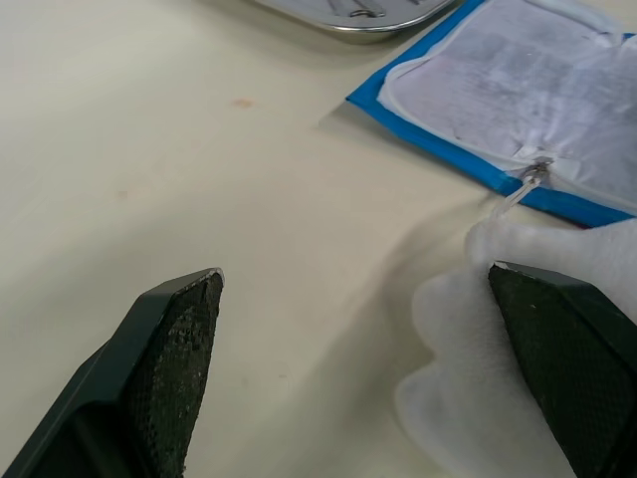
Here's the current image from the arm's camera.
The spot at (403, 41) has a depth from the camera of 22.2 centimeters.
The estimated depth of the spot at (516, 28) from the camera is 22.7 centimeters.
When the spot at (359, 92) and the spot at (531, 190) are compared by distance to the camera, the closer is the spot at (531, 190).
The distance between the camera and the spot at (530, 196) comes out to 14.7 centimeters.
